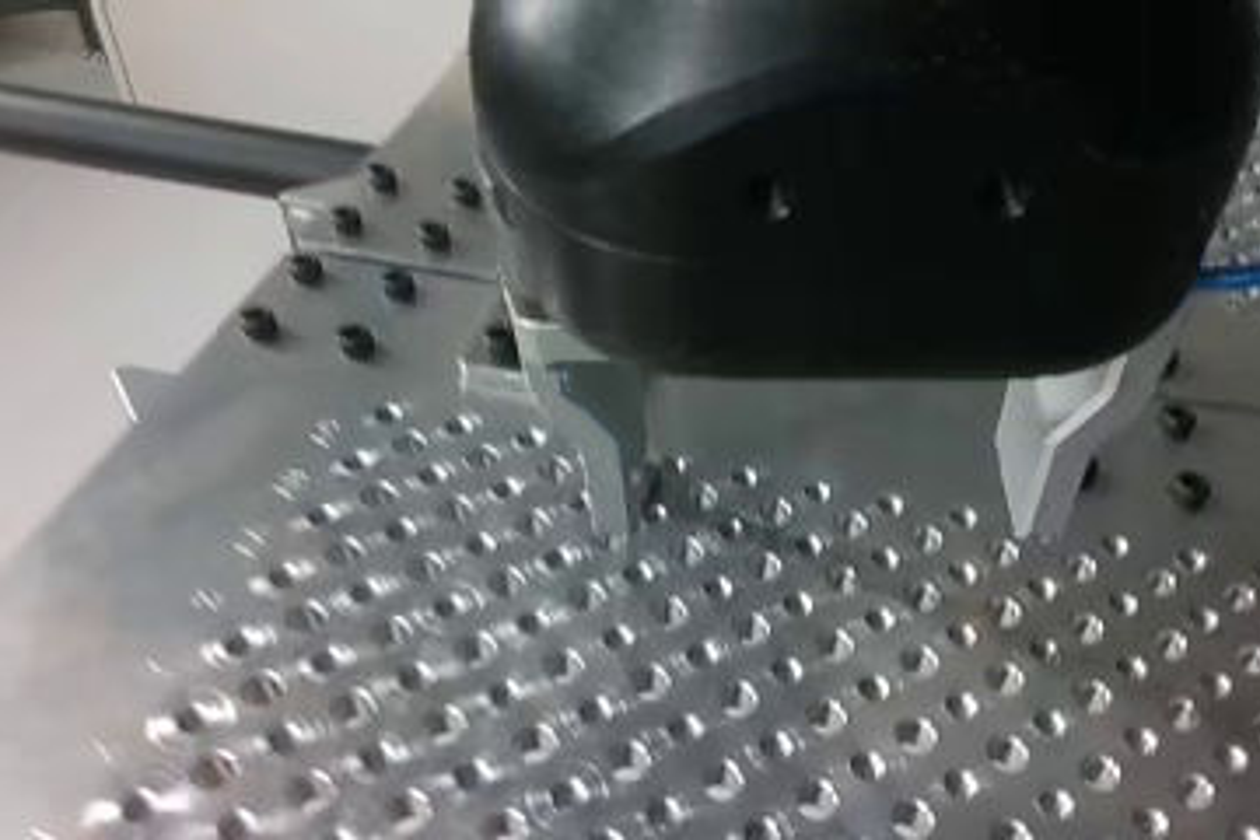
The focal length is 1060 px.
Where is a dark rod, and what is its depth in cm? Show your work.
Position in the image: (159, 145)
Endpoints: (171, 181), (182, 115)
Span in pixels = sqrt((182 - 171)^2 + (181 - 115)^2) = 67 px
True span ≈ 2.8 cm
Depth = focal length * true span / span in pixels = 1060 * 2.8 / 67 = 44.3 cm
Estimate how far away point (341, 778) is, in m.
0.22
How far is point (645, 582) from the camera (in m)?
0.26
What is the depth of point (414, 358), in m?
0.31
